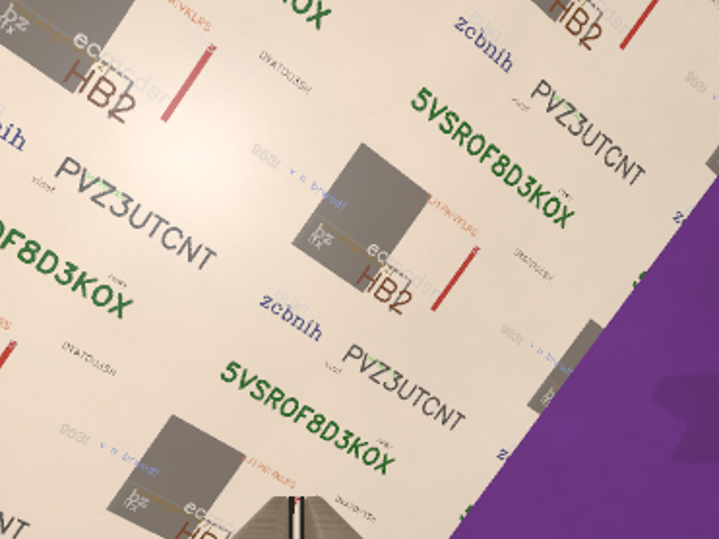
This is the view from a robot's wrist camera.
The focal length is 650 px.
Seen from the camera, pixel (130, 183) lies at a depth of 15.8 centimetres.
Of pixel (130, 318) and pixel (537, 239), the camera is farther from pixel (537, 239).
The segment joining pixel (206, 125) and pixel (537, 239) has a length of 9.7 centimetres.
